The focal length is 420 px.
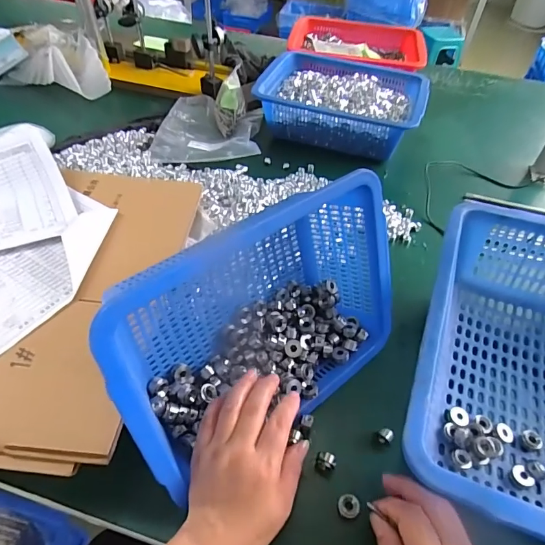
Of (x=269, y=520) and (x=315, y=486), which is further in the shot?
(x=315, y=486)

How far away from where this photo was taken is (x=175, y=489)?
1.192 ft

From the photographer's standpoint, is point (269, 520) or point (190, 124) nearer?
point (269, 520)

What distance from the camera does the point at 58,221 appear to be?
544 mm

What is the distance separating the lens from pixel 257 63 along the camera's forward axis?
102.3 cm

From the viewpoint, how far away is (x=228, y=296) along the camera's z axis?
0.469 meters

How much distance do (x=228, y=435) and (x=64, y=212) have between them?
0.374 metres

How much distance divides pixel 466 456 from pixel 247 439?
0.230m

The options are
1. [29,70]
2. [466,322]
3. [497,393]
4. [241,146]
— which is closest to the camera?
[497,393]

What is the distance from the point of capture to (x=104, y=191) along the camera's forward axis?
620 mm

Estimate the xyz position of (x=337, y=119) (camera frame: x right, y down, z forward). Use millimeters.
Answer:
(117, -277, 764)

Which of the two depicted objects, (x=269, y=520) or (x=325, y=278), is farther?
(x=325, y=278)

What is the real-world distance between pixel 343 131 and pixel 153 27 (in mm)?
525

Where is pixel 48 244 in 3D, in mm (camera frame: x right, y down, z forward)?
(-277, -35, 525)

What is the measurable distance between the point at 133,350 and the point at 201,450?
0.111 m

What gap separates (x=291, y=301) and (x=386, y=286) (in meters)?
0.113

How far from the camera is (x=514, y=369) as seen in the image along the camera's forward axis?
0.508 m

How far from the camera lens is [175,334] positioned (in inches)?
17.21

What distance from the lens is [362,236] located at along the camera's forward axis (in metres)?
0.461

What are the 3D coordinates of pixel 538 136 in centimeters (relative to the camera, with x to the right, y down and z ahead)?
(58.5, -29.9, 92.4)

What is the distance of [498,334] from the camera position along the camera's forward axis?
0.534 meters

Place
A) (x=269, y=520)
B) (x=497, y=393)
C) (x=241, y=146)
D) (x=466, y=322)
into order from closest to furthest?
(x=269, y=520) < (x=497, y=393) < (x=466, y=322) < (x=241, y=146)
